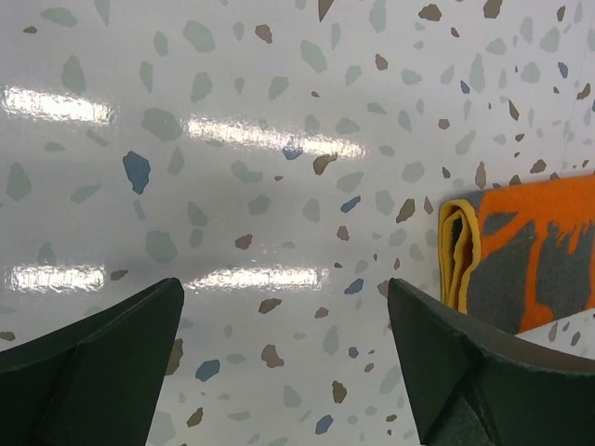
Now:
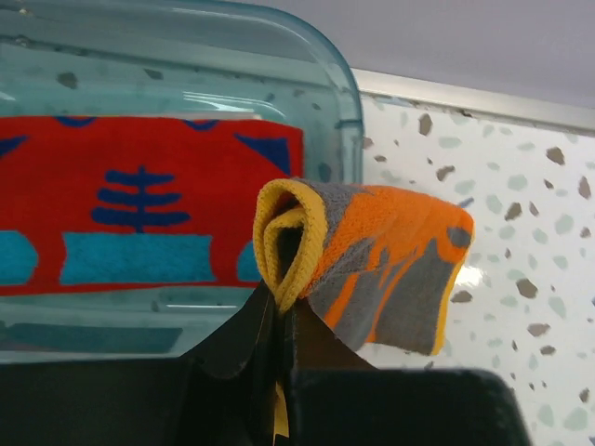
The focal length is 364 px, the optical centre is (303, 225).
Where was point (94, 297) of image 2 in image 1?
out of view
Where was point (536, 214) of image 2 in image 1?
out of view
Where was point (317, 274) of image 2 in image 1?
moved
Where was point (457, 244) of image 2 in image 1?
out of view
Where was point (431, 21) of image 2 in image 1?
out of view
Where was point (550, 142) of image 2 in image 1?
out of view
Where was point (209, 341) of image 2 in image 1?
on the gripper
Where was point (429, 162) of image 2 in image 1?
out of view
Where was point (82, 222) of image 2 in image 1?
out of view
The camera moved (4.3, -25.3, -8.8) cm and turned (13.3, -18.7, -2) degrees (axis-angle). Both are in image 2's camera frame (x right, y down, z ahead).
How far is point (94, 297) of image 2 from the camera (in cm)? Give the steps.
In image 1: out of view, so can't triangulate
Depth by eye ≈ 28.1 cm
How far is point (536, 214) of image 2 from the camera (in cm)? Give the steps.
In image 1: out of view, so can't triangulate
Depth by eye ≈ 33.2 cm
